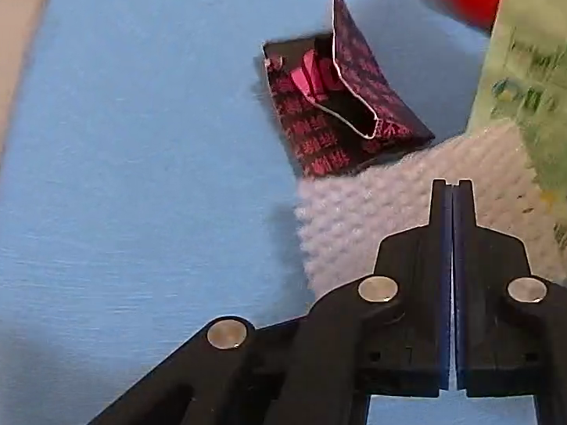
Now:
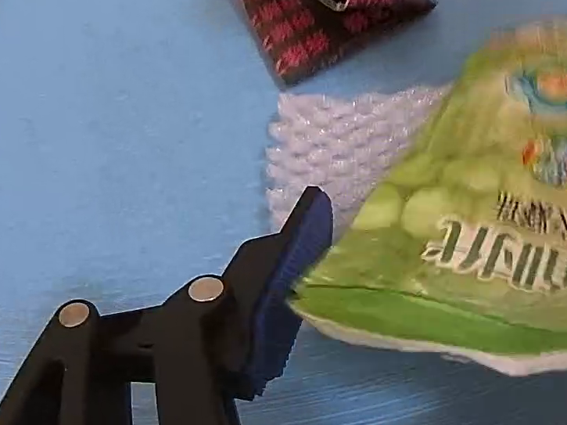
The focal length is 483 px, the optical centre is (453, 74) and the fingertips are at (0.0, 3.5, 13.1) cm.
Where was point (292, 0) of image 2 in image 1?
[320, 120]
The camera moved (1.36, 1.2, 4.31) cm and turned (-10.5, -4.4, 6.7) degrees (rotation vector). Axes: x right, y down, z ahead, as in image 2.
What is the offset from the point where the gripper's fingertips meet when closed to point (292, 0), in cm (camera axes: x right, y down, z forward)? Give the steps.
In image 1: (320, 120)
Lens distortion: small
With the camera's turn undone = (320, 120) rotated by (10.5, 4.4, -6.7) degrees = (361, 44)
Disparity in x = 361 − 292 = 69 px
Pixels from centre = 361 − 453 = -92 px
Depth = (focal length × move right − pixels from centre × move ahead) ÷ disparity = (483 × 1.36 − (-92) × 4.31) ÷ 69 = (656.88 − (-396.52)) ÷ 69 = 1053.4 ÷ 69 = 15.3 cm
Right of the camera ≈ -5.3 cm
Down from the camera ≈ -2.5 cm
Offset = (right, down, depth) − fingertips = (-5.3, -2.5, 15.3) − (0.0, 3.5, 13.1) = (-5.3, -6.0, 2.2) cm
Is that point where the fingertips would close? no
